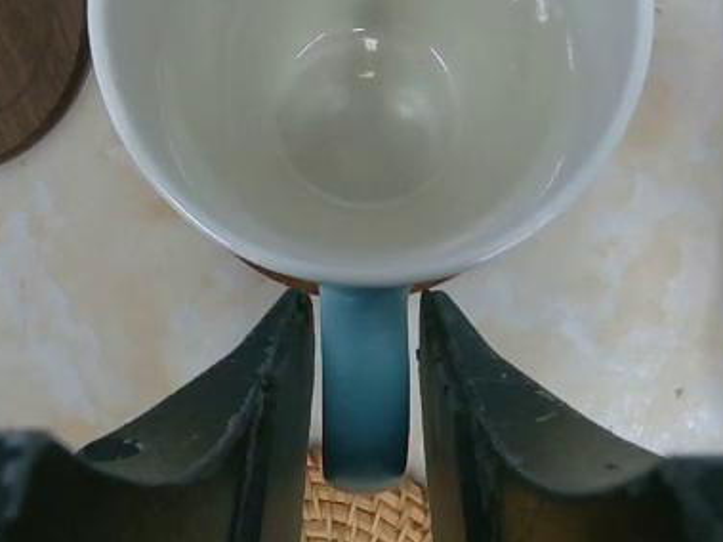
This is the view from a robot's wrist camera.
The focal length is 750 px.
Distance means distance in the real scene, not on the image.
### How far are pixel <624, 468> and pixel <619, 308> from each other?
154 mm

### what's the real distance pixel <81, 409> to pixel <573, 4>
173 mm

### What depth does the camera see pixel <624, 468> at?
70 mm

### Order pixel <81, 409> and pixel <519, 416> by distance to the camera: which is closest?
pixel <519, 416>

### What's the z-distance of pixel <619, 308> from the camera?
216 mm

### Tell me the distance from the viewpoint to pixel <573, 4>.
120 mm

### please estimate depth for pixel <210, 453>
74 mm

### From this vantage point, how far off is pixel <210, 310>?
217 mm

